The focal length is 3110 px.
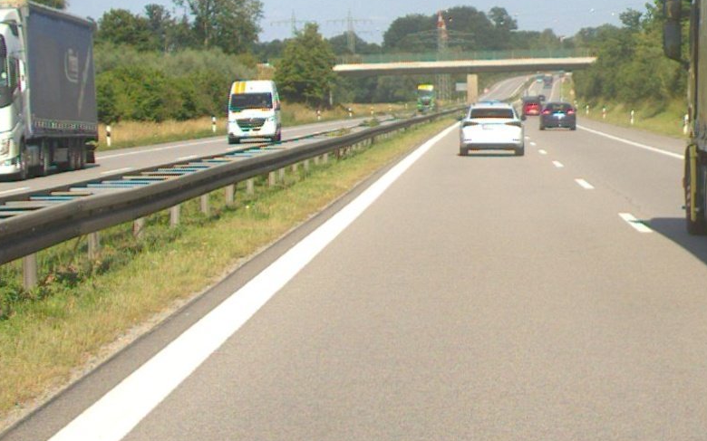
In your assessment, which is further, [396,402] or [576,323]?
[576,323]

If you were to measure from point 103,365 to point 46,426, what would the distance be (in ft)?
10.3

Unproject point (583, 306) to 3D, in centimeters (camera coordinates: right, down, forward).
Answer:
(167, 62, 2264)

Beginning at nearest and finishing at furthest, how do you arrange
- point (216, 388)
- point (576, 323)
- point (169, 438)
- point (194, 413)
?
point (169, 438), point (194, 413), point (216, 388), point (576, 323)

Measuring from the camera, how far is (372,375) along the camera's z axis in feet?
56.4

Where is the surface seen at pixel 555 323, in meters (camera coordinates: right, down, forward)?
(1.37, 0.70, 21.09)

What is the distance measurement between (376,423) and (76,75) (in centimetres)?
5985

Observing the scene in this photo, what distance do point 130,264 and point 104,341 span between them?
7776mm

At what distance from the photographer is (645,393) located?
16.1 m

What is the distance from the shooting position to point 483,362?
17.9 m

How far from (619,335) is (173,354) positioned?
3130 mm

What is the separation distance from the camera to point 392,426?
1462 cm

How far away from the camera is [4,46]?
2753 inches

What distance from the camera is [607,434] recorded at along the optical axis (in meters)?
14.1

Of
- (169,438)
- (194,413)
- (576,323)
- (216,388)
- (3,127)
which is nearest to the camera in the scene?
(169,438)

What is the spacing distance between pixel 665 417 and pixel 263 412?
1945 millimetres

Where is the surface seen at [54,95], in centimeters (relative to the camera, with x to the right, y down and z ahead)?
(-671, -279, 7006)

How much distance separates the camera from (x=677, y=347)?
62.5 feet

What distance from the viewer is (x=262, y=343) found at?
19.5 m

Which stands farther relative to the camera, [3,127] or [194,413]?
[3,127]

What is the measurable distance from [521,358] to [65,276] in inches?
293

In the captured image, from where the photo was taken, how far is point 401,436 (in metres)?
14.1
